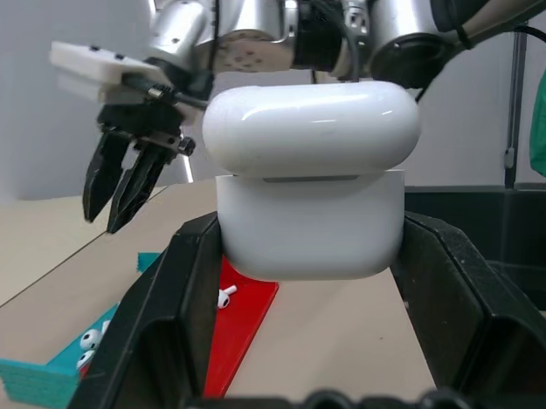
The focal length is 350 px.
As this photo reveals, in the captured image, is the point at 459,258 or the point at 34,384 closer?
the point at 459,258

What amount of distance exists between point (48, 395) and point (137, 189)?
0.485 feet

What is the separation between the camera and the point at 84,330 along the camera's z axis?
0.918ft

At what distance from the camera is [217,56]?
0.300 metres

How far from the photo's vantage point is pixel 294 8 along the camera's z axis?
288mm

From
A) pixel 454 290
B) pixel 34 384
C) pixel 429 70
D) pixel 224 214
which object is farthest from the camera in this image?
pixel 429 70

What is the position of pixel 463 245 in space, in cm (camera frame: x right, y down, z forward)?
(3.9, 0.8, 6.9)

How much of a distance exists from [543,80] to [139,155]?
99.7 cm

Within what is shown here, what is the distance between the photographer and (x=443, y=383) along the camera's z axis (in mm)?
68

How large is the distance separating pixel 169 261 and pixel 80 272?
0.387 meters

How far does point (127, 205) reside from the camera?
275 mm

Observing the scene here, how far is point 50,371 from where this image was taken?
0.200 metres

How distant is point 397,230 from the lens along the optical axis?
3.33 inches

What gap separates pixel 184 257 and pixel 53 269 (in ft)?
1.423

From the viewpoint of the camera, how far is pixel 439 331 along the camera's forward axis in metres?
0.069

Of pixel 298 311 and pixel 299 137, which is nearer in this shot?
pixel 299 137

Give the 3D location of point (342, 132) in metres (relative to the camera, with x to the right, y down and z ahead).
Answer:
(0.014, -0.015, 0.071)

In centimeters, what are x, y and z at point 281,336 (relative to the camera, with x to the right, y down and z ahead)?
(0.6, 9.3, 24.2)

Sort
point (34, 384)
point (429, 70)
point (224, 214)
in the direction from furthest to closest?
point (429, 70) > point (34, 384) > point (224, 214)

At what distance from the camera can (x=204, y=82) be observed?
0.983 ft

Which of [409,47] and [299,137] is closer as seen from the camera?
[299,137]

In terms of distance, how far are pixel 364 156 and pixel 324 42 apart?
26.4cm

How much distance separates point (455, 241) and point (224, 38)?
0.893 feet
